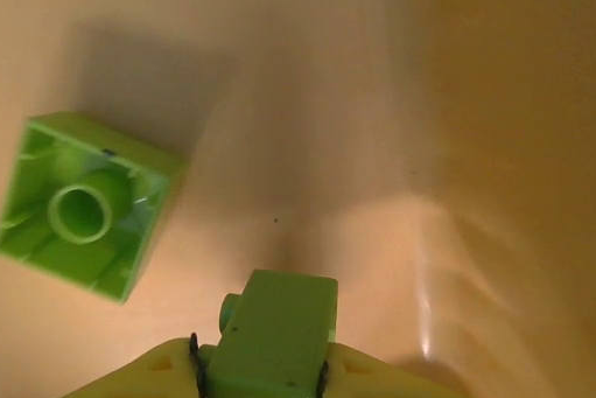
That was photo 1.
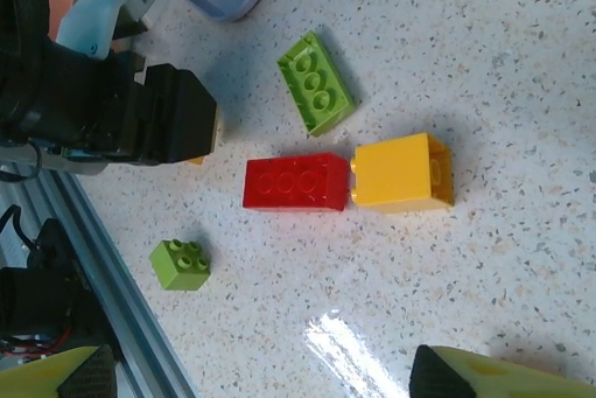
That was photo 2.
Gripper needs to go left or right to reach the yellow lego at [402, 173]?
Right
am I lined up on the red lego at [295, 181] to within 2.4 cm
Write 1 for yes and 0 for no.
0
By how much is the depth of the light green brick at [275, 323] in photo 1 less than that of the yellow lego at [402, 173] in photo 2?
13.3 cm
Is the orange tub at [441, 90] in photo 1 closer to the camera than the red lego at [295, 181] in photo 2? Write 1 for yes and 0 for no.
1
